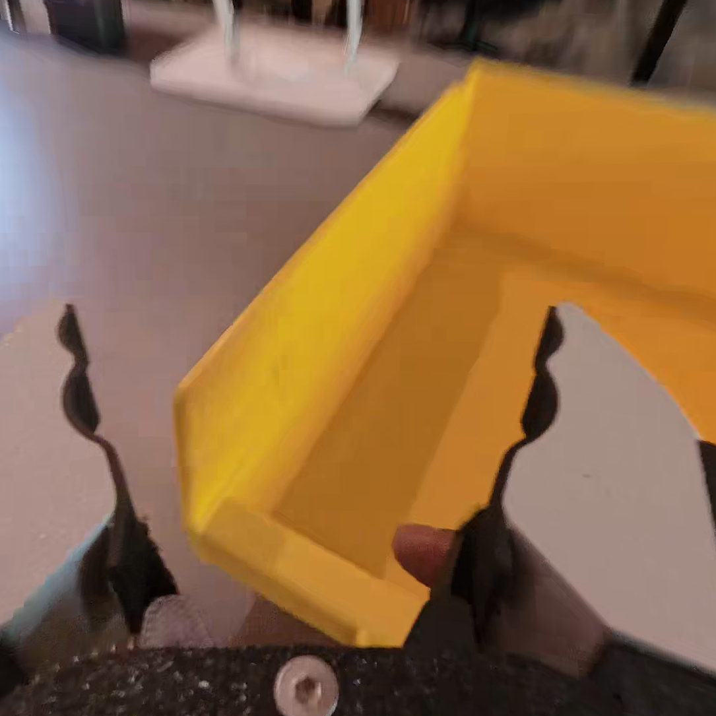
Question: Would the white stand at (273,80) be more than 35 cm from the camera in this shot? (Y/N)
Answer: Y

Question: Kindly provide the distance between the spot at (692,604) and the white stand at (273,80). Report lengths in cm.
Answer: about 54.6 cm

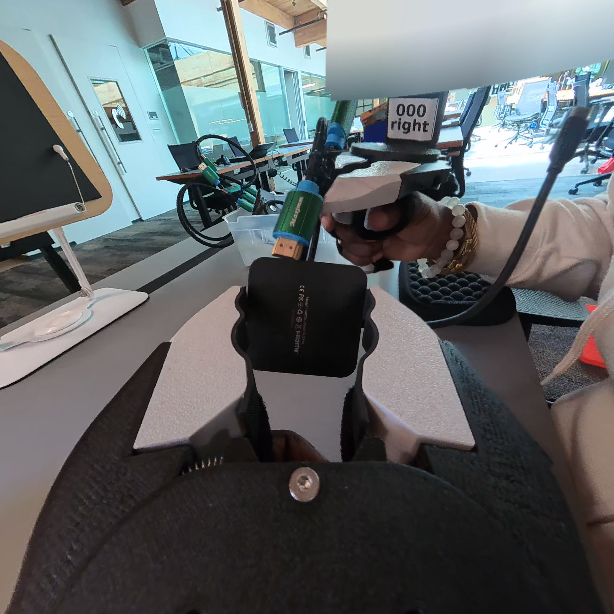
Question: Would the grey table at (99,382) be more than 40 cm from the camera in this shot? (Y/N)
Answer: N

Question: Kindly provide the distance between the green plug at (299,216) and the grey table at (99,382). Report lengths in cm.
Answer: about 32.1 cm

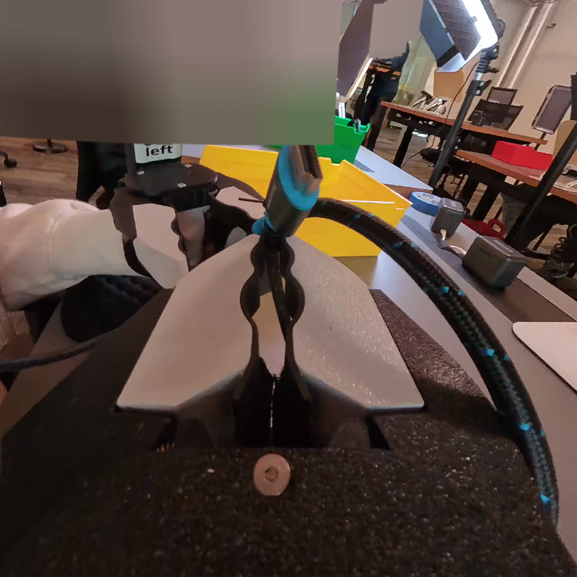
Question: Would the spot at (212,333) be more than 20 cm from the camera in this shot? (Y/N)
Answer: N

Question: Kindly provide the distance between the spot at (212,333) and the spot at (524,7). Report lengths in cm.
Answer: about 690.2 cm

